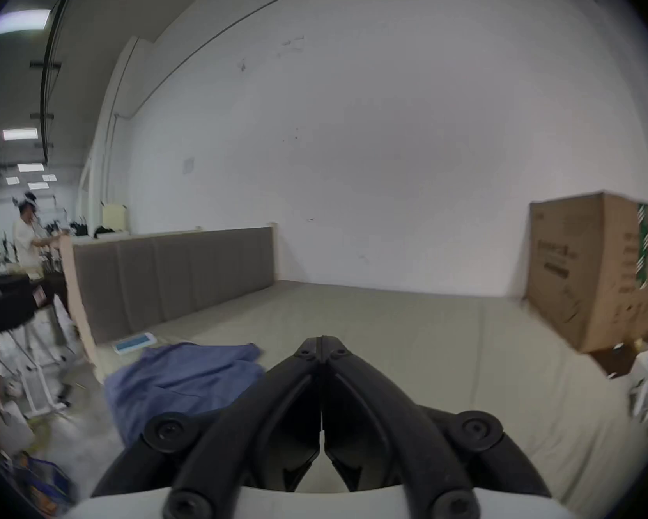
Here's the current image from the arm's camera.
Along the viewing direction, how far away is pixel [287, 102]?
127 cm from the camera.
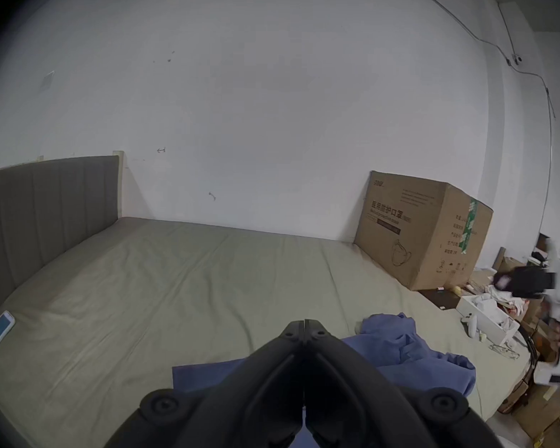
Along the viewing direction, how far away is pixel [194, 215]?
111 cm from the camera.
